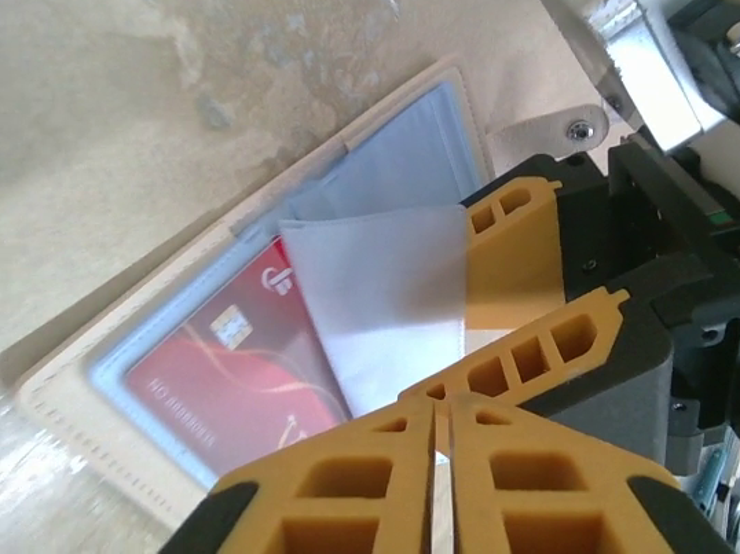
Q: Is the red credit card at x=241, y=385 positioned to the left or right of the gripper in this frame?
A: With respect to the fingers, the red credit card at x=241, y=385 is located on the left.
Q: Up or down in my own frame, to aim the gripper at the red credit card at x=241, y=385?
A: In gripper coordinates, the vertical direction toward the red credit card at x=241, y=385 is down.
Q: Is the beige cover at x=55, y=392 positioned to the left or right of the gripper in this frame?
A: With respect to the fingers, the beige cover at x=55, y=392 is located on the left.
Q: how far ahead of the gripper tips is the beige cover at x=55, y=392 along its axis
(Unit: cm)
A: The approach-axis offset between the TCP and the beige cover at x=55, y=392 is 2.1 cm.
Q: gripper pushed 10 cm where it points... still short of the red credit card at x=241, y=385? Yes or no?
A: no
